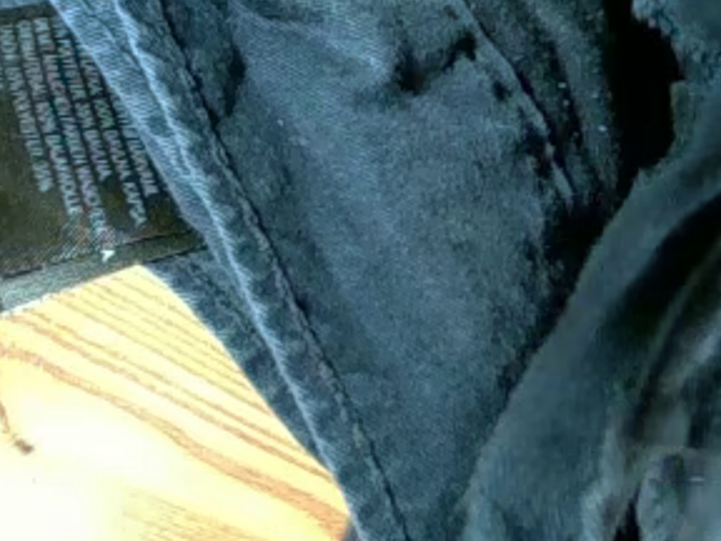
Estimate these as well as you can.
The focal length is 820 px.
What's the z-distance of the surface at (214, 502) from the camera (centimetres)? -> around 40.2 centimetres
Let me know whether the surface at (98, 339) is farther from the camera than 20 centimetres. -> yes
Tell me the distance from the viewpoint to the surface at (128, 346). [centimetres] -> around 38.2 centimetres
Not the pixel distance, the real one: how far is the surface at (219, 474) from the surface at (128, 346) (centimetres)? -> around 7.4 centimetres
